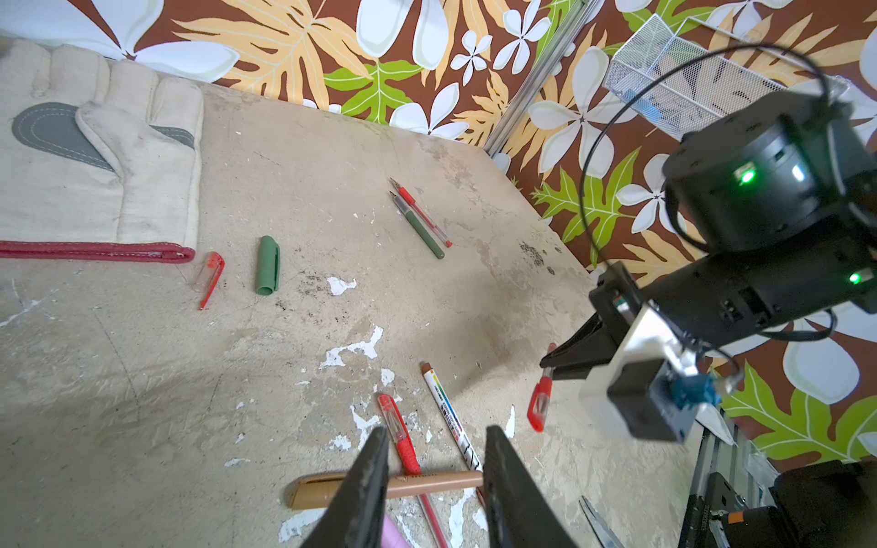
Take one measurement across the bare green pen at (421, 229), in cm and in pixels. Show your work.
Physical span ≈ 12.6 cm
Opposite edges: (390, 191), (443, 257)
Span in the image = √((443 − 390)² + (257 − 191)²) = 85 px
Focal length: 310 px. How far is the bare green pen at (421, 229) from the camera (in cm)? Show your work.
Depth = focal length × physical span / span in the image = 310 × 12.6 / 85 = 46.0 cm
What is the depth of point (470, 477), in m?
0.234
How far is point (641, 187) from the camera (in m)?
0.633
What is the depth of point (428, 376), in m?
0.289
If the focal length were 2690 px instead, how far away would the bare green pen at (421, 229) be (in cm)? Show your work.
Depth = focal length × physical span / span in the image = 2690 × 12.6 / 85 = 398.8 cm
